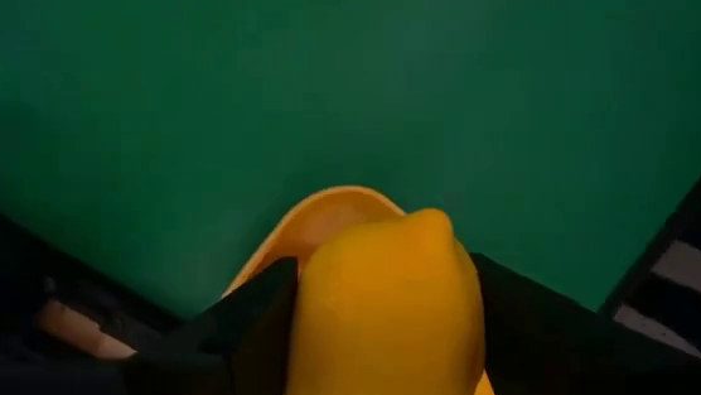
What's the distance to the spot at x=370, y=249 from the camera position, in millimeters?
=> 90mm
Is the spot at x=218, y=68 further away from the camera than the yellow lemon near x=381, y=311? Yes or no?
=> Yes
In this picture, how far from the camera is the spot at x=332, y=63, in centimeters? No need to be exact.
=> 27cm
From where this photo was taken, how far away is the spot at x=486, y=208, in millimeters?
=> 299mm
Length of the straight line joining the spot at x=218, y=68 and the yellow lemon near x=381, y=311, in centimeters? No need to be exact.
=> 22cm
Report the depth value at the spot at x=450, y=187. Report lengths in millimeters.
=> 293mm
